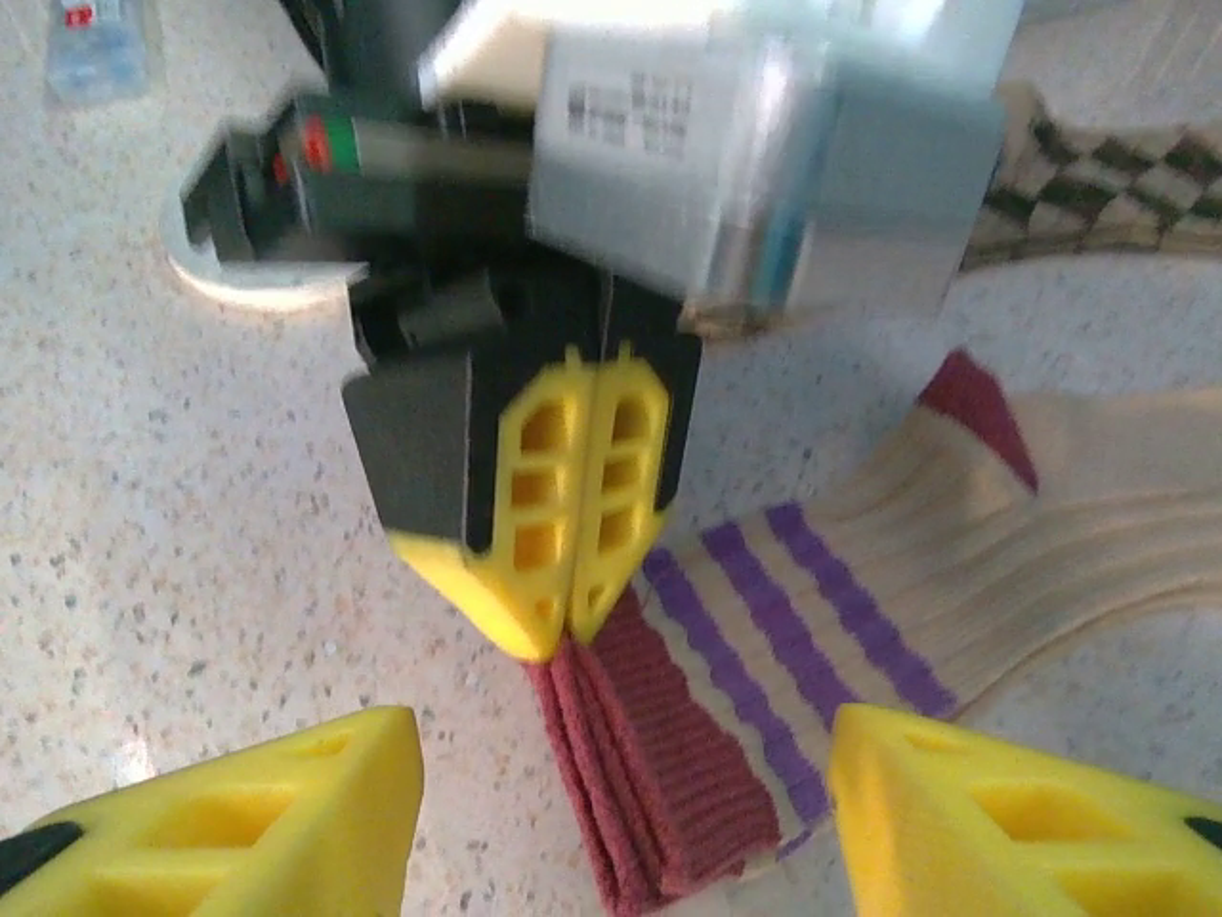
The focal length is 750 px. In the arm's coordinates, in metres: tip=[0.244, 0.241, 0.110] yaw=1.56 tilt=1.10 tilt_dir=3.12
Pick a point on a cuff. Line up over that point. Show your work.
Cuff: at (669, 776)
Going straight down, the gripper lands at: (618, 844)
Error right in the picture ~ 0.011 m
Error up in the picture ~ 0.014 m
Picture right, in the arm's axes = (cos(yaw), sin(yaw)) = (cos(1.56), sin(1.56)) = (0.011, 1.000)
Picture up, in the arm's axes = (-sin(yaw), cos(yaw)) = (-1.000, 0.011)
Move = error right * picture right + error up * picture up = 0.011 * (0.011, 1.000) + 0.014 * (-1.000, 0.011) = (-0.014, 0.011) m
Goal = tip + move = (0.244, 0.241) + (-0.014, 0.011) = (0.230, 0.252) m
Length of the move = sqrt((-0.014)**2 + 0.011**2) = 0.018 m
Lined up to begin with (within 0.02 m)? 0.018 < 0.02, so yes
